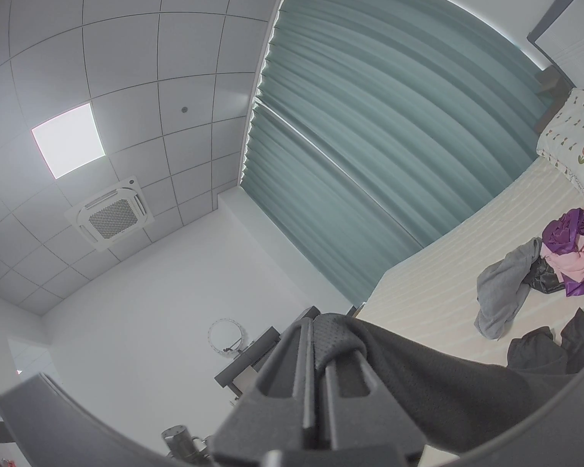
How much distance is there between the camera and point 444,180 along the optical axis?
1256 mm

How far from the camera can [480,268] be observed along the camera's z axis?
23.37 inches

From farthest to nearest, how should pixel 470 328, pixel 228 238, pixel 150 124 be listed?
1. pixel 228 238
2. pixel 150 124
3. pixel 470 328

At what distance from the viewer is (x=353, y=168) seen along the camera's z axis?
5.911ft

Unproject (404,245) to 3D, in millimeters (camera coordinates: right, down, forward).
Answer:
(1142, 136, 1827)

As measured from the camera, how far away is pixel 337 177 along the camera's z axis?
6.544 ft

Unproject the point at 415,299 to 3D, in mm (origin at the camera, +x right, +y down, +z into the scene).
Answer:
(637, 357, 902)

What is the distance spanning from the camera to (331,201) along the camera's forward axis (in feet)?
7.307

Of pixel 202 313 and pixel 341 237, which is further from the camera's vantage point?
pixel 202 313

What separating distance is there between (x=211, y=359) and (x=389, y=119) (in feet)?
11.437

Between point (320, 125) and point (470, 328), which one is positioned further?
point (320, 125)

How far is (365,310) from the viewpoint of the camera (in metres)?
1.394

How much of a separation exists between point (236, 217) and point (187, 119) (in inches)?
66.88

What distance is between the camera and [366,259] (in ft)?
7.593

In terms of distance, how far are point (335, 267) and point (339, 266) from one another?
0.235 feet

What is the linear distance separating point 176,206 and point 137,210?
0.617 metres

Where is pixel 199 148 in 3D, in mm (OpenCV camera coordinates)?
(-1193, -1045, 2268)

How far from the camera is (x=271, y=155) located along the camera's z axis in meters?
2.538

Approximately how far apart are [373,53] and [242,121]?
6.044 ft

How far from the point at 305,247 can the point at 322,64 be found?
240.1 cm

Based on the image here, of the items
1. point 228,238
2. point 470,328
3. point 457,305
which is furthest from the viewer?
point 228,238

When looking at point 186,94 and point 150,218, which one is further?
point 150,218

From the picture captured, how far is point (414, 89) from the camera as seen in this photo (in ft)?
3.492
